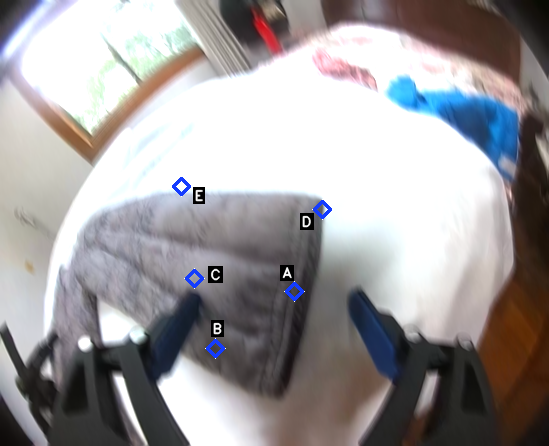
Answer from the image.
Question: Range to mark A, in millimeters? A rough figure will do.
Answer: approximately 94 mm

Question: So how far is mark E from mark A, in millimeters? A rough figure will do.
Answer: approximately 172 mm

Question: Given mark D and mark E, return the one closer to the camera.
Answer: mark D

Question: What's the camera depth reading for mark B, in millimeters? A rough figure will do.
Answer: approximately 103 mm

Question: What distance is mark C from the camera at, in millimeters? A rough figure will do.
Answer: approximately 116 mm

